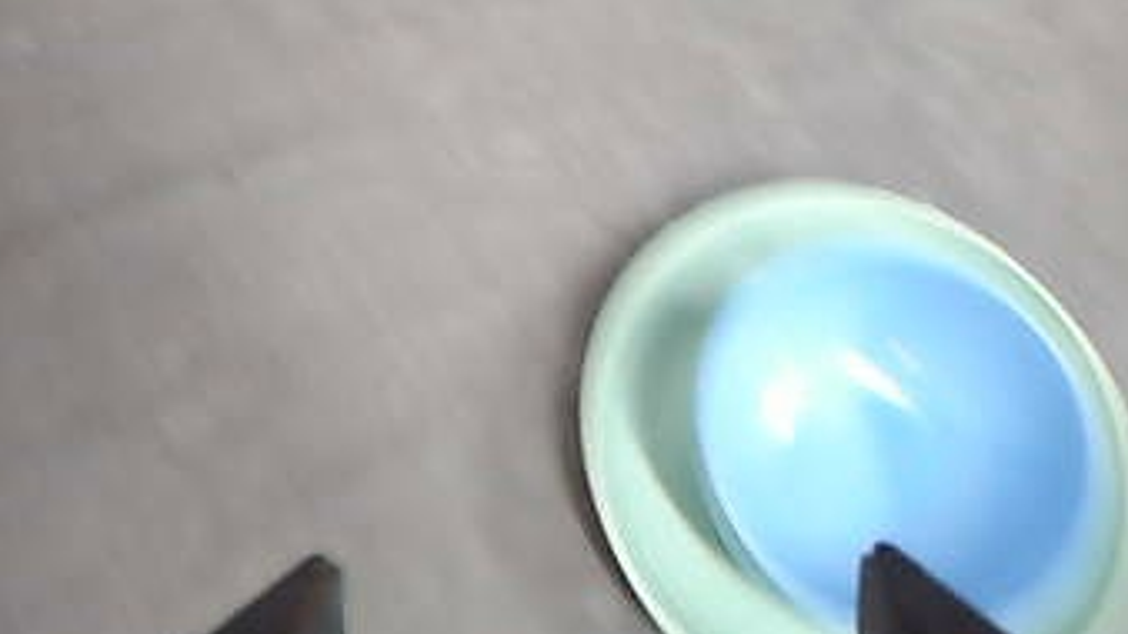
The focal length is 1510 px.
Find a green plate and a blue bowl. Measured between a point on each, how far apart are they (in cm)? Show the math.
Green plate: pixel (665, 498), depth ~ 50.6 cm
Blue bowl: pixel (889, 435), depth ~ 53.9 cm
Offset across the image ~ 8.3 cm
Depth offset = 53.9 - 50.6 = 3.3 cm
Straight-line distance = sqrt(offset across the image**2 + depth offset**2) = sqrt(8.3**2 + 3.3**2) = 8.9 cm
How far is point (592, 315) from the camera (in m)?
0.537
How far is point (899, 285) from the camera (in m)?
0.526
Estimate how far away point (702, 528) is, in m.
0.506
